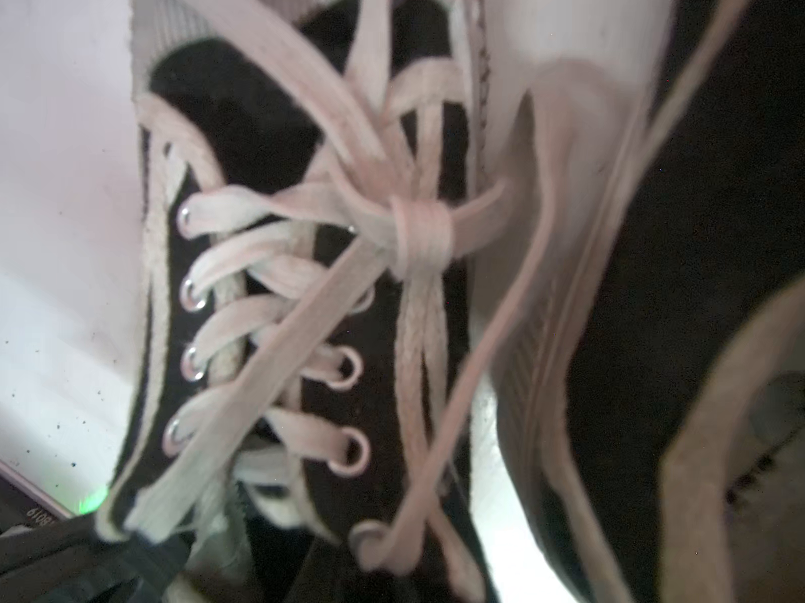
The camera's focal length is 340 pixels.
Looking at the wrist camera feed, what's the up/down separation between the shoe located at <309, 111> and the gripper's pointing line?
Moving 3.5 in up aligns it.
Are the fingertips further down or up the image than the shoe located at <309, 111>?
In the image, the fingertips appear further down.
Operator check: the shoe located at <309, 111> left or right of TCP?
Left, judging by the image.
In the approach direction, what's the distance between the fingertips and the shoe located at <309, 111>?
0.3 in more.
